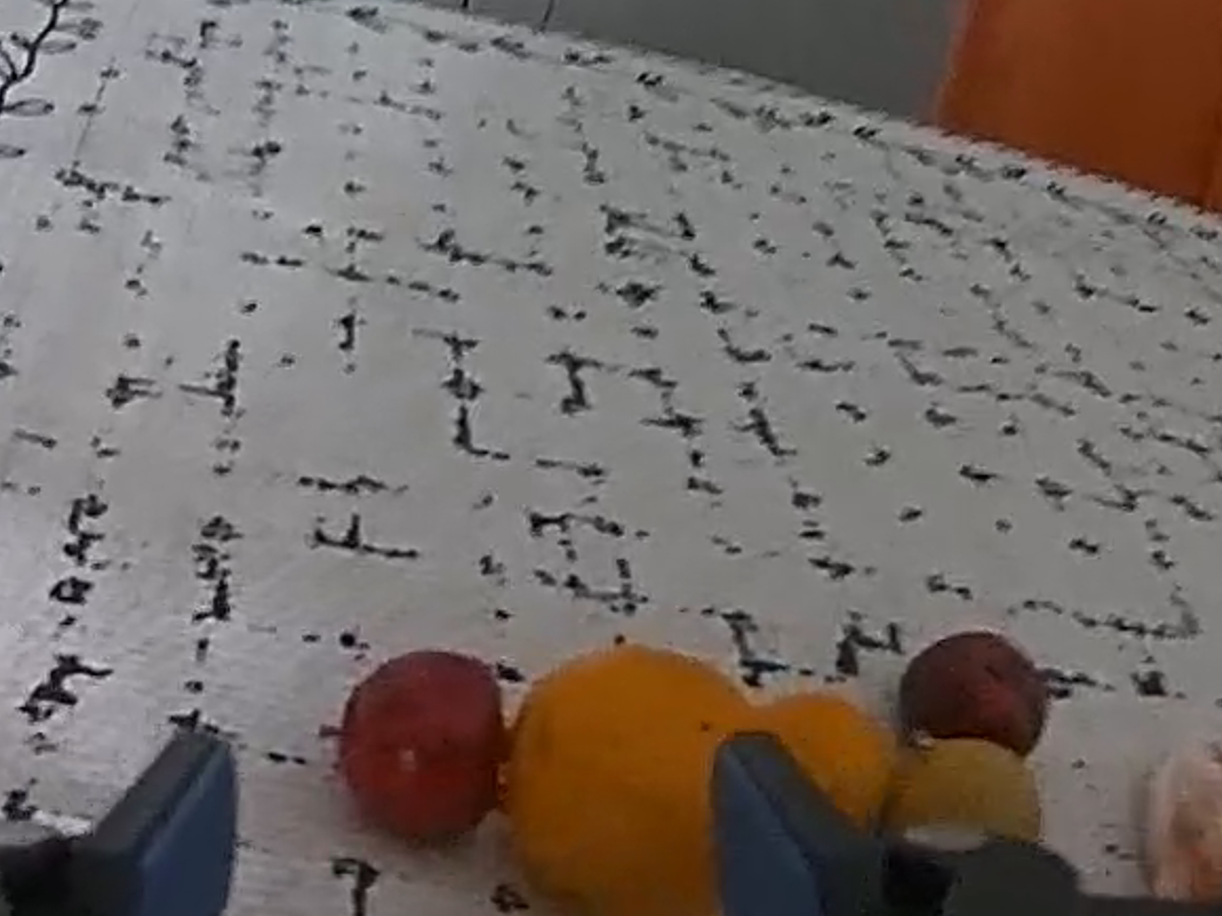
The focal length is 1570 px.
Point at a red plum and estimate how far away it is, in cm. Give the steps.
Position in the image: (423, 741)
Endpoints: (422, 651), (422, 845)
Size in pixels = 845 - 651 = 194 px
Physical size ≈ 2.6 cm
Distance = focal length × physical size / size in pixels = 1570 × 2.6 / 194 = 21.0 cm
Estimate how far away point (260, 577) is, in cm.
24.2
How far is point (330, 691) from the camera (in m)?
0.23
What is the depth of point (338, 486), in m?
0.27
